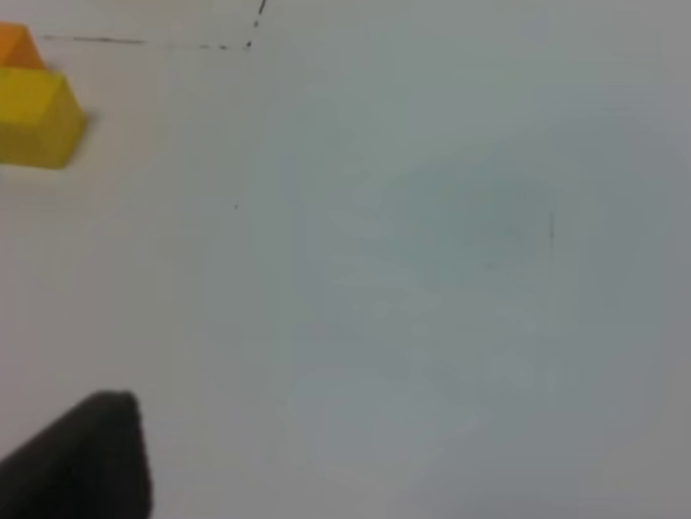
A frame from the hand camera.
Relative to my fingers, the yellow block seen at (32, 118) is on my left.
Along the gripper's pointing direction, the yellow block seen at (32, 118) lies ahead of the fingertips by 13.7 in.
